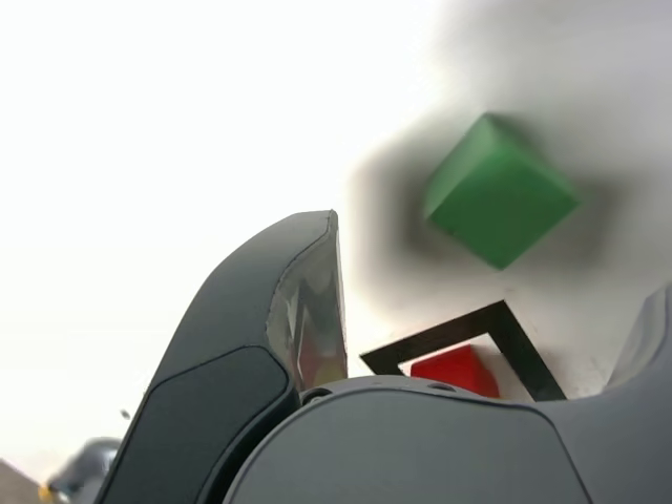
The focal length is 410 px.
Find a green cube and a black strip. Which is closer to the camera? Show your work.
Green cube: pixel (494, 194), depth ≈ 15.2 cm
Black strip: pixel (496, 320), depth ≈ 23.1 cm
Comparison: 15.2 < 23.1
Answer: green cube
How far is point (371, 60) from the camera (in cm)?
17.2
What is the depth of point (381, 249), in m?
0.22
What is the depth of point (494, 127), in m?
0.16
